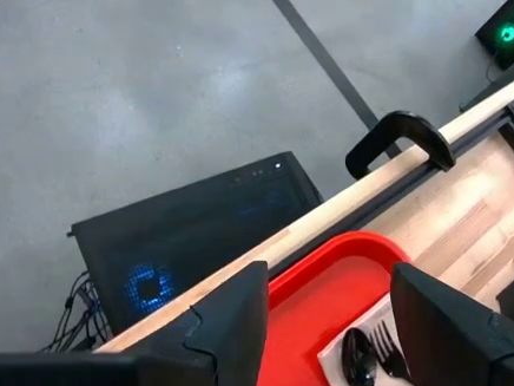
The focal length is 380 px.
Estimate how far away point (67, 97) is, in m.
1.24
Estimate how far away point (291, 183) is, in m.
0.81
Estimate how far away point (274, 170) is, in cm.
80.8
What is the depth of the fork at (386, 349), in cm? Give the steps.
Actual span: about 5.8 cm
Edges: (375, 328), (401, 378)
Span in pixels = sqrt((401 - 375)^2 + (378 - 328)^2) = 56 px
Distance from the camera = focal length * actual span / span in pixels = 380 * 5.8 / 56 = 39.4 cm
